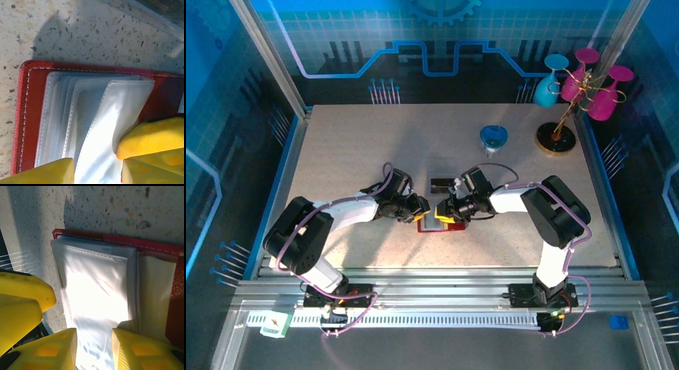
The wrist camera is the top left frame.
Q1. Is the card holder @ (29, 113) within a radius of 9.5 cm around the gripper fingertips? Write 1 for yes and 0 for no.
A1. 1

